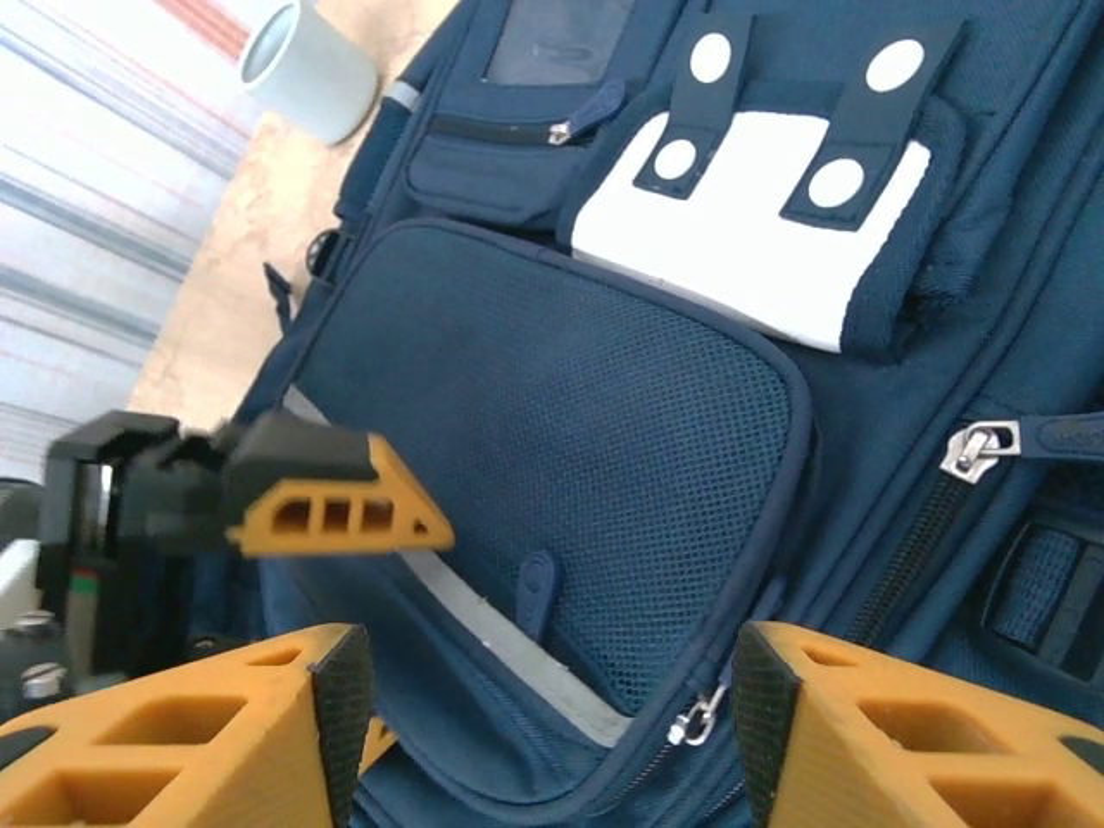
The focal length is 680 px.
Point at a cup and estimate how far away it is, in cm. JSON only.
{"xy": [301, 69], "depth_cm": 45.7}
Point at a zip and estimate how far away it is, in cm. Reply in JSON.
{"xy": [1072, 439], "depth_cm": 13.2}
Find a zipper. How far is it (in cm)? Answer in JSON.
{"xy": [604, 104], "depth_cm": 24.2}
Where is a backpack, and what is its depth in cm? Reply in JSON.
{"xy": [711, 297], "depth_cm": 18.5}
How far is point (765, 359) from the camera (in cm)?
16.4
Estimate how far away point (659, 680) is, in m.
0.151
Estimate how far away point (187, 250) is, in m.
0.686
